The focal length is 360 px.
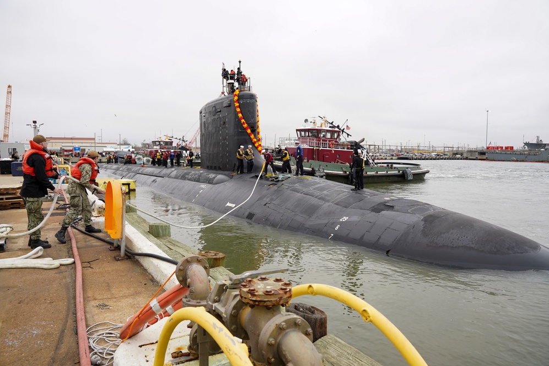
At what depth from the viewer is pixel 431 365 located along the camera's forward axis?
4300 mm

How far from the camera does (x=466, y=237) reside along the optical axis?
24.6 ft

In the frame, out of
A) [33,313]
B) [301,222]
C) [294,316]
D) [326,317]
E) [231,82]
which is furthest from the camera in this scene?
[231,82]

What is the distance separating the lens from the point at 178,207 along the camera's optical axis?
15.3 metres

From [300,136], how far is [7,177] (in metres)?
25.5

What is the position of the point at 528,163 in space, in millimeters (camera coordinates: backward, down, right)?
(-79357, -4303, 55756)

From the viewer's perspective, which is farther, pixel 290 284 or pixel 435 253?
pixel 435 253

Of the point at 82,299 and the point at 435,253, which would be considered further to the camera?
the point at 435,253

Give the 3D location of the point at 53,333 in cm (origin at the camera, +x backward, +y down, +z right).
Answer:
(-347, 144, -212)

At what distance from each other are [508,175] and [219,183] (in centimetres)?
4135

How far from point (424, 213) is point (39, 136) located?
8031mm

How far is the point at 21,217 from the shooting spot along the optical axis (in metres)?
9.26

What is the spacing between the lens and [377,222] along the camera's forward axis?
8.68 metres

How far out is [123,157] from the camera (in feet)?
201

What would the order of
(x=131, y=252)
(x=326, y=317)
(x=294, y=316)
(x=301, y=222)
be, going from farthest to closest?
(x=301, y=222), (x=131, y=252), (x=326, y=317), (x=294, y=316)

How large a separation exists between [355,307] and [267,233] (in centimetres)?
822

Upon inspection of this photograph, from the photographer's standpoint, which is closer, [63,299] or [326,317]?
[326,317]

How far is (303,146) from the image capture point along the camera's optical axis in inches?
1405

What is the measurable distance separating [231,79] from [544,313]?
1366cm

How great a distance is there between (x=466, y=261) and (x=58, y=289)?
23.0 ft

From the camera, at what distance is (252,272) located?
2428mm

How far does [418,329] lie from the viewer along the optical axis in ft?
16.8

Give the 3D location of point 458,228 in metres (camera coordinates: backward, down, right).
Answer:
(-7.72, 0.97, 3.94)
